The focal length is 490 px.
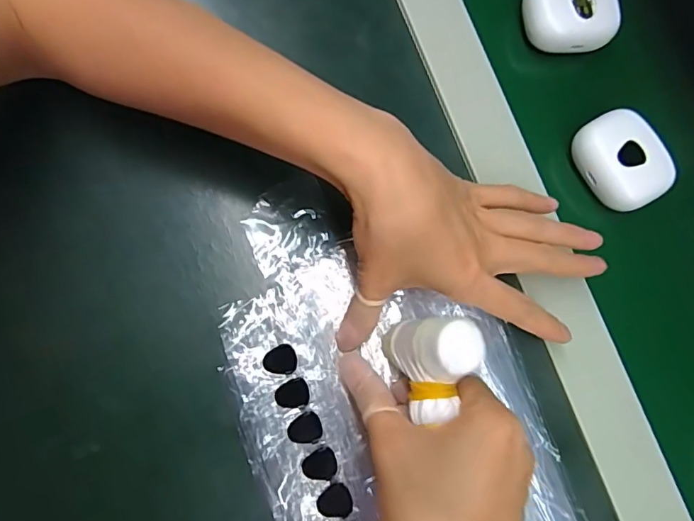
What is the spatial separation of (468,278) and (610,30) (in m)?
0.205

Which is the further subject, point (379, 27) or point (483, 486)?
point (379, 27)

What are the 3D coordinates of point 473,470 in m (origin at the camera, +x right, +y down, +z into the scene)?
(0.048, 0.081, 0.187)

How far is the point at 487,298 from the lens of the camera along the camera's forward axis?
238 mm

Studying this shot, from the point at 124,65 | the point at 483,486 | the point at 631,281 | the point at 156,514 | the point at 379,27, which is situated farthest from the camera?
the point at 631,281

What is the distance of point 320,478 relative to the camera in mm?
251

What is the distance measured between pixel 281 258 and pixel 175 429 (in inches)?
4.16

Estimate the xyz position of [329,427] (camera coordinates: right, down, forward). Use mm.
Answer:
(-9, 88, 256)

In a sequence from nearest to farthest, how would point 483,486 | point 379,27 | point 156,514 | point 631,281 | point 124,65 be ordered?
point 483,486, point 124,65, point 156,514, point 379,27, point 631,281

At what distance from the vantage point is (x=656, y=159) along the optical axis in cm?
28.7

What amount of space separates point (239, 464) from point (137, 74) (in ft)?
0.638

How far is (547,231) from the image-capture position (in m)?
0.255

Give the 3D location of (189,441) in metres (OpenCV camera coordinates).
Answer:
(-0.082, 0.095, 0.253)

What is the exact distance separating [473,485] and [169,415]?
0.157 meters

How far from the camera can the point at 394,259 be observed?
216 mm

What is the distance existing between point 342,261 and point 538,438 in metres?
0.145

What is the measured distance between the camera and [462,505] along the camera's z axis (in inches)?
7.06

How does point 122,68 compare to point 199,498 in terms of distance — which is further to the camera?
point 199,498

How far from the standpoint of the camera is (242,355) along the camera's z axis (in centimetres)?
26.0

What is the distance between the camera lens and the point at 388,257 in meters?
0.215

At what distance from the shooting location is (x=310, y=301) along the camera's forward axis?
270 mm

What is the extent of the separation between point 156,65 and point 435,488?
0.674ft

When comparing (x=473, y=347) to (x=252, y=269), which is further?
(x=252, y=269)
